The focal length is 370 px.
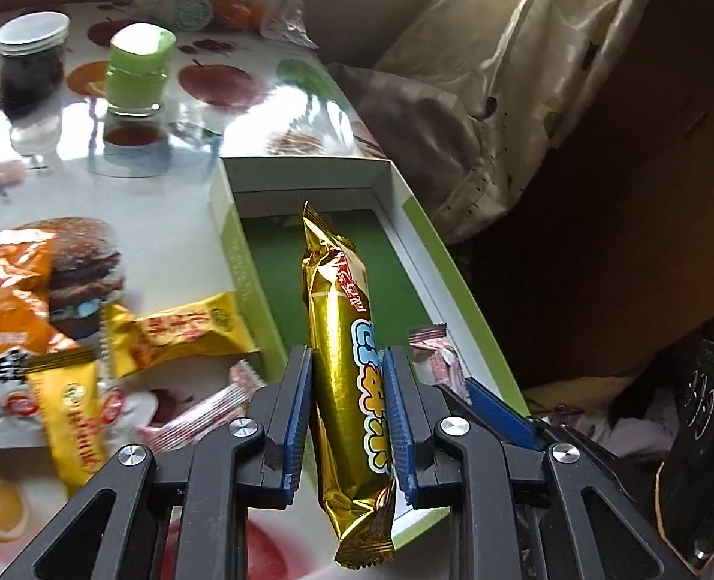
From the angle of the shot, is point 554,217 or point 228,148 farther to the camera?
point 554,217

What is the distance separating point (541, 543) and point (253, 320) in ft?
0.56

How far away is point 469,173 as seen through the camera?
614mm

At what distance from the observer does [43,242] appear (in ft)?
0.51

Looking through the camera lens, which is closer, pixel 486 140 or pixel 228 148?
pixel 228 148

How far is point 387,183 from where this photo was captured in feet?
0.97

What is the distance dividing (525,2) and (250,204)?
55.4 centimetres

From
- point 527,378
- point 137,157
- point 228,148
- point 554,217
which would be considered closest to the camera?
point 137,157

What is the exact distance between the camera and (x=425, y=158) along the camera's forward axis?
59.5 centimetres

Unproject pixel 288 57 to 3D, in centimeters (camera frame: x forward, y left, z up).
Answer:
(38.1, 8.2, 28.2)

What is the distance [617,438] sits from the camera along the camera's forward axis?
80.3 centimetres

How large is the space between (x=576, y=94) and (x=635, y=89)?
0.22 m

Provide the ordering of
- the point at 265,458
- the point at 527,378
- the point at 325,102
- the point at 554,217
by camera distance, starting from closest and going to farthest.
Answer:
1. the point at 265,458
2. the point at 325,102
3. the point at 554,217
4. the point at 527,378

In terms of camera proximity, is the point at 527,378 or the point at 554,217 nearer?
the point at 554,217

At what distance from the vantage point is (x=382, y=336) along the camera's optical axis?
24.5 cm

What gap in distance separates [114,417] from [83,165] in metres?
0.17

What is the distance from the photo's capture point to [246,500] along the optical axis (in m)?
0.07

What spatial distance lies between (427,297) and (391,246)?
0.164 ft

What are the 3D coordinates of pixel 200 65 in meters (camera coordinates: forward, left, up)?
(0.303, 0.160, 0.229)

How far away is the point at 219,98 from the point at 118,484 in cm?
32.7

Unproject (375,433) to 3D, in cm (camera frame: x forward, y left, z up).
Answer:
(10.5, -0.6, -4.3)

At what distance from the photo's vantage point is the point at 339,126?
0.35m

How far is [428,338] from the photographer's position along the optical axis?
0.616 ft
